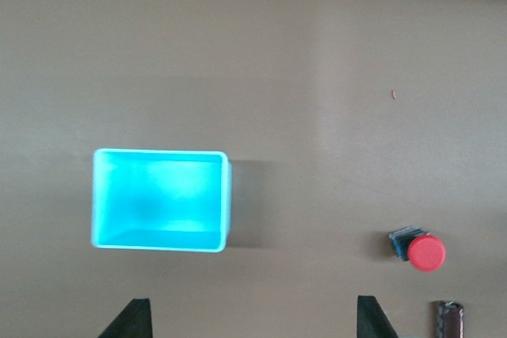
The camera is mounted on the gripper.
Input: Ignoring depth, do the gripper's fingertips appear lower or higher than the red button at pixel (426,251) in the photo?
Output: lower
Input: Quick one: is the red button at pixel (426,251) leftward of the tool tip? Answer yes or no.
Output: no
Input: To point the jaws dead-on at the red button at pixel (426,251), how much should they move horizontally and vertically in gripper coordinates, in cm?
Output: 16.5 cm to the right and 3.6 cm down
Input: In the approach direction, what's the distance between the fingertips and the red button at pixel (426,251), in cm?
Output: 19.7 cm
